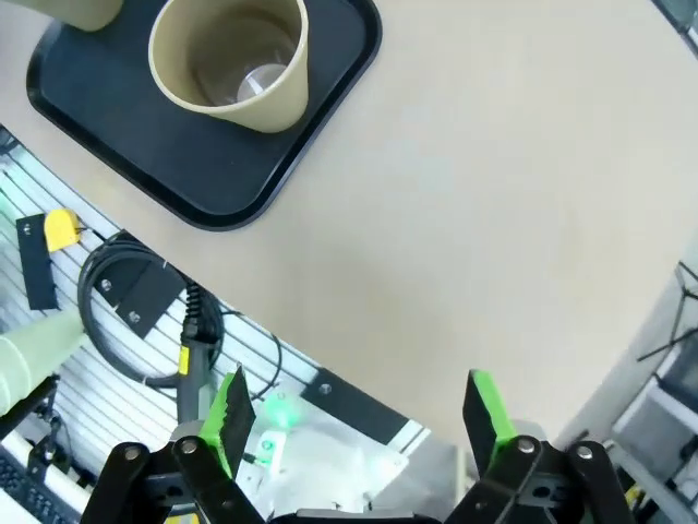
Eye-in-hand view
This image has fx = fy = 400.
Find the real distance, not the image one, between point (502, 320) and point (199, 151). Give it in cm. Tell me briefly.
=> They're about 33.3 centimetres apart.
Find the real distance, not the image one, between point (645, 343) and point (113, 42). Give it in cm. Tell me briefly.
=> They're about 191.2 centimetres apart.
Find the real distance, not the image one, between point (89, 480) and point (299, 462). Give it in cm. Tell me briefly.
=> They're about 49.4 centimetres apart.
depth of point (115, 167)
Give it in cm. Tell me briefly.
=> I'd say 31.7 centimetres.
Depth order question: does point (299, 462) come after point (199, 151) going away from the camera? Reply YES or NO.
=> YES.
How far away from the viewer does point (502, 320) sit (cm)? Tell me briefly.
=> Roughly 37.8 centimetres.
